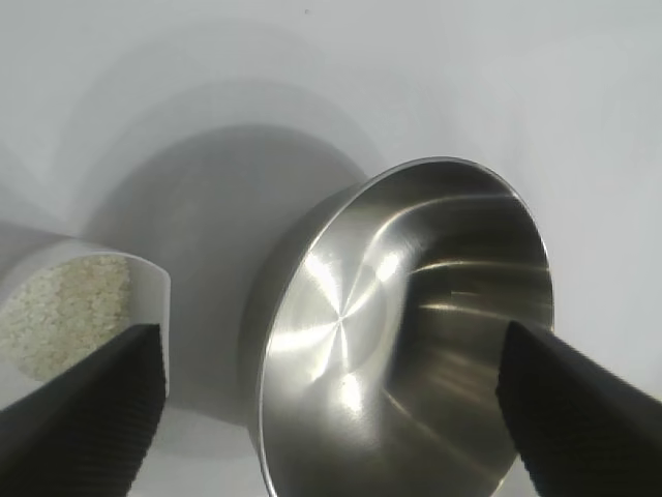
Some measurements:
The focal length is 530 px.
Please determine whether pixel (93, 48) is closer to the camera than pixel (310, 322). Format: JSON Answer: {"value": true}
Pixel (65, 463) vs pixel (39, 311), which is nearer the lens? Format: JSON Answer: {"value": "pixel (65, 463)"}
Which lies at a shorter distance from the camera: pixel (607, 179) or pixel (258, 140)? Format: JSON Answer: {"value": "pixel (258, 140)"}
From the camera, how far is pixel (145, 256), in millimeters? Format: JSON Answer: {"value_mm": 300}
